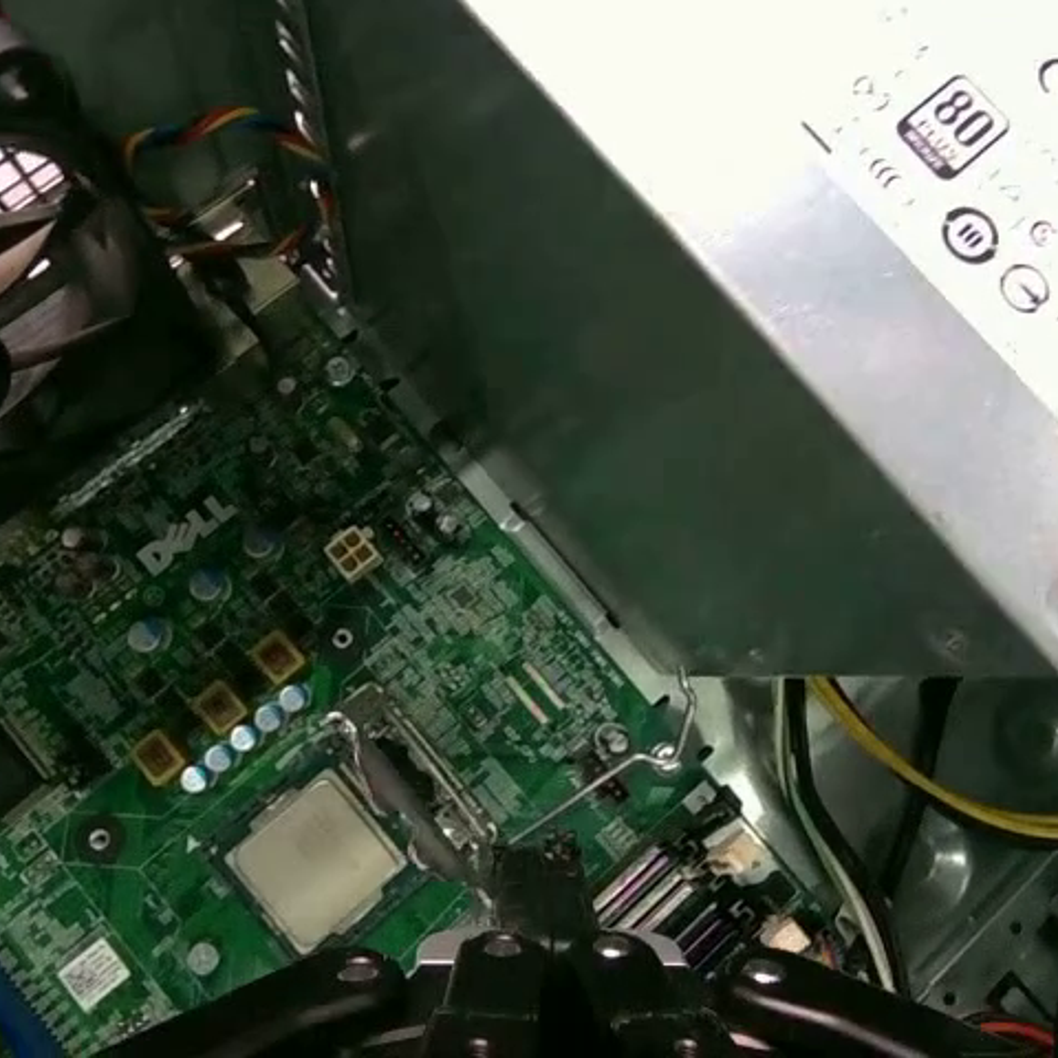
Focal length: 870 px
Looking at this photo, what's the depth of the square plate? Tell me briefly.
0.207 m or so.

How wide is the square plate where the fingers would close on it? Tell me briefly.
About 0.033 m.

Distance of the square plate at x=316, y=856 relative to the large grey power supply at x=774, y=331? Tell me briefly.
~0.167 m

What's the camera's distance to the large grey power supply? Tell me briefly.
Approximately 0.092 m.

